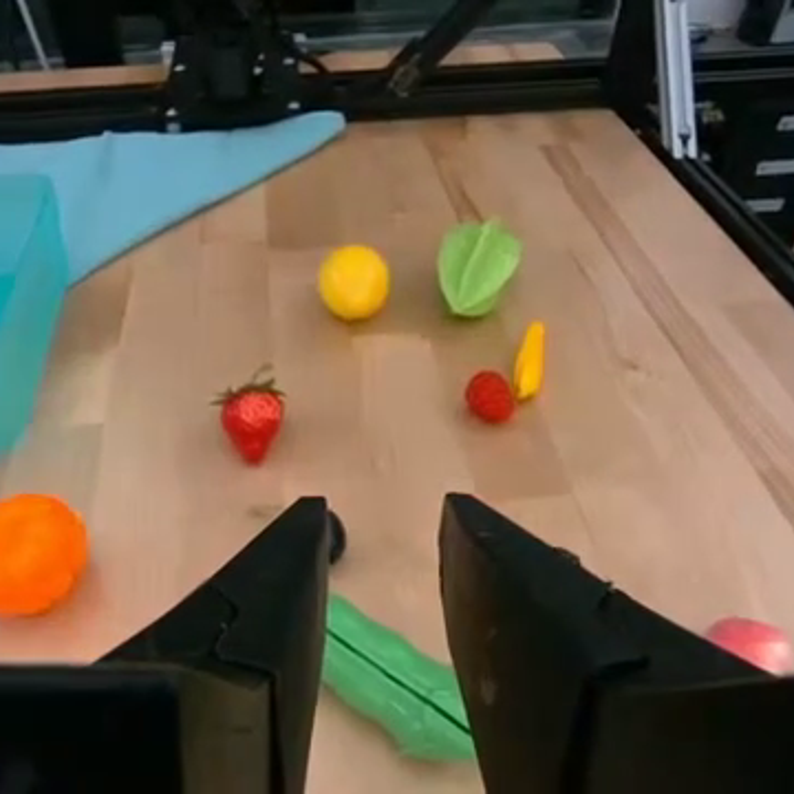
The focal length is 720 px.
Operator: Considering only the green pod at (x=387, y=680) and the lemon, is the green pod in the foreground or the background?
Robot: The foreground.
Operator: If the picture stays fixed, which way must the frame move to put the orange ball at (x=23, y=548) in the centre, left or right?
Robot: Left.
Operator: Does a rightward nudge carry the orange ball away from the centre or toward the centre of the image?
Robot: Toward the centre.
Operator: If a person has spotted the green pod, is looking rightward in the picture the right advice for finding the strawberry at (x=254, y=409)?
Robot: No.
Operator: If a cover slid in from the right edge of the image, would the green pod be hidden after or before the strawberry at (x=254, y=409)?
Robot: Before.
